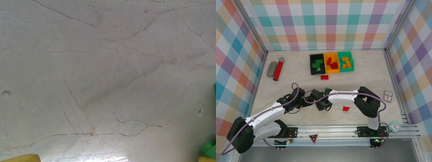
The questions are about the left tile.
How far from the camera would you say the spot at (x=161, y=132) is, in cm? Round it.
16cm

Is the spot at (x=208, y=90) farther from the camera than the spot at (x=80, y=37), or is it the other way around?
the spot at (x=208, y=90)

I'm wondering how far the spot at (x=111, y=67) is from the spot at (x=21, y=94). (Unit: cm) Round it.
6cm

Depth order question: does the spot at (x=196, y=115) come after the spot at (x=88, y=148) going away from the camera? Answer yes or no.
yes

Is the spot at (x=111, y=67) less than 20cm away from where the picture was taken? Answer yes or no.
yes

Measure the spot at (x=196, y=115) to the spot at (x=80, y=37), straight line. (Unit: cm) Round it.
11cm

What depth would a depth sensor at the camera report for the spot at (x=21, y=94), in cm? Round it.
13cm

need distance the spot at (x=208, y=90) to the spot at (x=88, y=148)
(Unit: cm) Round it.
10cm

